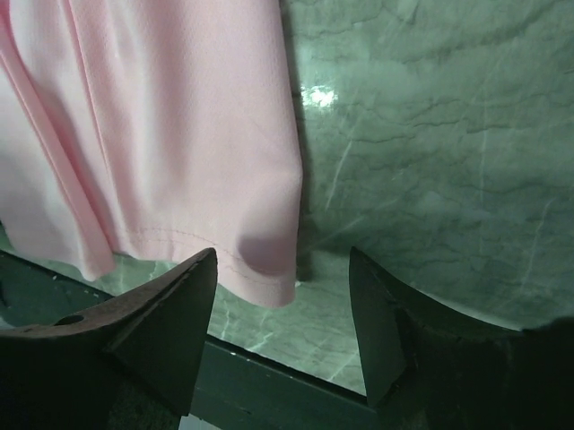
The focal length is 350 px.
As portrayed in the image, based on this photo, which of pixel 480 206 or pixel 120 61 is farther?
pixel 120 61

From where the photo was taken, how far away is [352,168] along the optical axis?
13.0 centimetres

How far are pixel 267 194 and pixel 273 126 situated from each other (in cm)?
2.8

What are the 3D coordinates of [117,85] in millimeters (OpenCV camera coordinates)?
(-80, -58, 158)

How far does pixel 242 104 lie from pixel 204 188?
5.0 centimetres

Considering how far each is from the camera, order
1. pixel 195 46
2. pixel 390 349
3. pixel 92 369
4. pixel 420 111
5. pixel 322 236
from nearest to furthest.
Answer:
pixel 92 369 < pixel 390 349 < pixel 420 111 < pixel 195 46 < pixel 322 236

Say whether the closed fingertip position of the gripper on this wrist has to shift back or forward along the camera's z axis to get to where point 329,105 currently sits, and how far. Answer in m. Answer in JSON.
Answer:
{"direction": "back", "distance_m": 0.028}

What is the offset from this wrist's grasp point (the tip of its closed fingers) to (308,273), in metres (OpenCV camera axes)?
(0.012, 0.010, 0.019)

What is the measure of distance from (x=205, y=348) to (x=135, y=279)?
69mm

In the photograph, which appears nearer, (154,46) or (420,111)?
(420,111)

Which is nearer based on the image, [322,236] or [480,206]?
[480,206]

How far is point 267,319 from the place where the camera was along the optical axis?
20.0 centimetres

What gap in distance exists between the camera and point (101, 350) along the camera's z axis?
61 mm

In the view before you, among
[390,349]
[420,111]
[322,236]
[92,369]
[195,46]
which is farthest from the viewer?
[322,236]

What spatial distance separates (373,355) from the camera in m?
0.098

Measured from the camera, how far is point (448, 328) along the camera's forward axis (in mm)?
67

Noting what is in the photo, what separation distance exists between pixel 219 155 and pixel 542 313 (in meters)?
0.140

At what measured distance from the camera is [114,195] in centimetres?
19.7

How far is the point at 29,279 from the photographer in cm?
32.8

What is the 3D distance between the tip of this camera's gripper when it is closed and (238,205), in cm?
3.1

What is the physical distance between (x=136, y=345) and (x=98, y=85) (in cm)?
13.8

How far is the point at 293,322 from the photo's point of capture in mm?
192

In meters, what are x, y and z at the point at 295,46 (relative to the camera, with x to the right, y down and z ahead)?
(0.000, -0.055, 0.116)

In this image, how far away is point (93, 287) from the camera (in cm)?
28.1

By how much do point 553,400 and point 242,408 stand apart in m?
0.274

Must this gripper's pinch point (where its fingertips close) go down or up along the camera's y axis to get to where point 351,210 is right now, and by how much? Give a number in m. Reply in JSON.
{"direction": "up", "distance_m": 0.020}

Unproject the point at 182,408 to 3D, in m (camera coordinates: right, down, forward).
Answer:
(-0.033, 0.058, 0.103)
